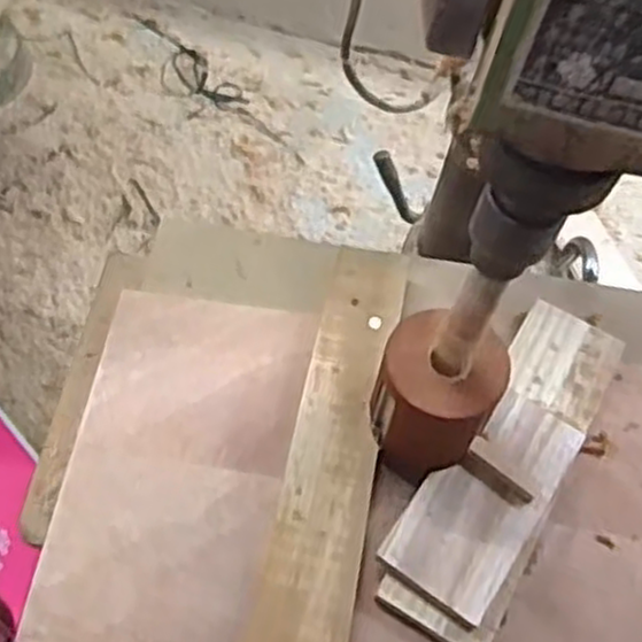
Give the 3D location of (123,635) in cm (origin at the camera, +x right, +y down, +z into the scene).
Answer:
(-12.7, 20.0, 52.9)

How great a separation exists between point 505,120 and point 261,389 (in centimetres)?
34.7

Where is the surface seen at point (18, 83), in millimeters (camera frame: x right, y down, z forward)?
(-451, -355, 1200)

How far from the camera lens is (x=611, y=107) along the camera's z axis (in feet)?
1.037

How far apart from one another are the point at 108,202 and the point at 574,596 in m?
0.773

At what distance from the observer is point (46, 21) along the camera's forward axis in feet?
4.197

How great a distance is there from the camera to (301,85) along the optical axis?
1.272 metres

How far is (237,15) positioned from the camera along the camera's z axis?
4.362ft

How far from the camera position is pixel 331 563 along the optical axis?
0.552 metres

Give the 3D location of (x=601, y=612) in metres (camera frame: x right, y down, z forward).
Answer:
(0.181, 0.190, 0.574)

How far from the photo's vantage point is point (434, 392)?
0.535m

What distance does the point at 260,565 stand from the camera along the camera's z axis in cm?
55.2

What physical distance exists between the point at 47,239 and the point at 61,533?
59.1cm

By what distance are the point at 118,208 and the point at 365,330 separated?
0.569 meters

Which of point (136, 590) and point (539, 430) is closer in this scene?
point (136, 590)

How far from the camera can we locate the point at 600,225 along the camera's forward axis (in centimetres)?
114.7

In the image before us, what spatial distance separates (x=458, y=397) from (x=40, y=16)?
105.9cm

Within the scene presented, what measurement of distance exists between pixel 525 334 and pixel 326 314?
0.508 ft

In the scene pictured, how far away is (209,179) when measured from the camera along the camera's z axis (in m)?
1.158
